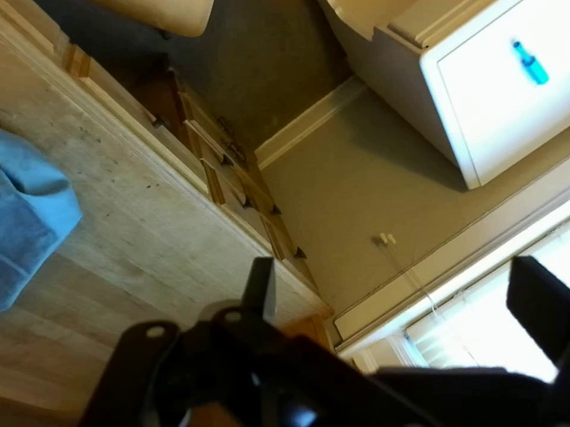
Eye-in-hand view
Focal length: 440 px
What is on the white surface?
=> A small, slender bright blue object is on the white surface.
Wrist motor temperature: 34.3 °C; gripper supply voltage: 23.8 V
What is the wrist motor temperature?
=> 34.3 °C
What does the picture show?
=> A tilted view of a room with a wooden surface holding a blue cloth, drawers below it, a white-topped piece of furniture, a bright window and dark gripper parts in front.
Need depth of the spot at pixel (x=459, y=21) from the camera. A rough figure will do. Write numbers in words.
=> Sixty-nine centimetres
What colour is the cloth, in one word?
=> Blue
Can you tell how far the desktop near (x=125, y=236) is from the camera? A rough figure will do. Write numbers in words.
=> Sixty-three centimetres
Find the real distance, not the image one, between the spot at pixel (x=96, y=176) and the desktop near (x=125, y=236). A rough figure will do. Write numbers in words.
=> Ten centimetres
